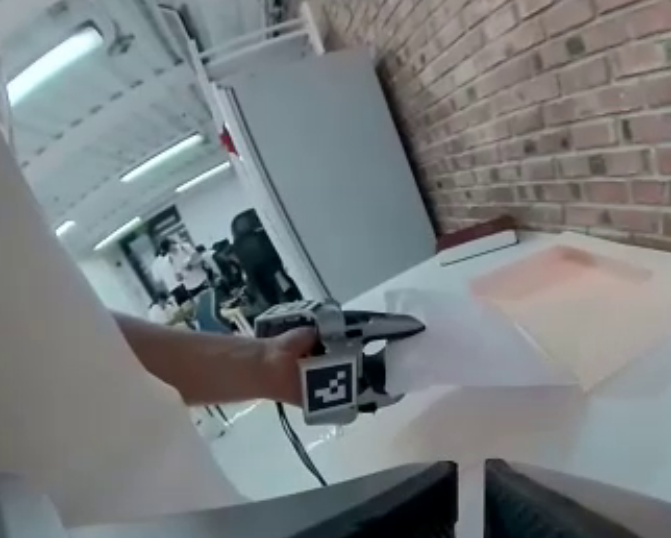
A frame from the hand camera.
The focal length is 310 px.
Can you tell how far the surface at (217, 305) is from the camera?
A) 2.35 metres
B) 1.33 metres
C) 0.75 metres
A
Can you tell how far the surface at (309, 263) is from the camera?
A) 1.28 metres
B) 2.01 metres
A
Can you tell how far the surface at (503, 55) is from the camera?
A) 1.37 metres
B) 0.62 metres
B
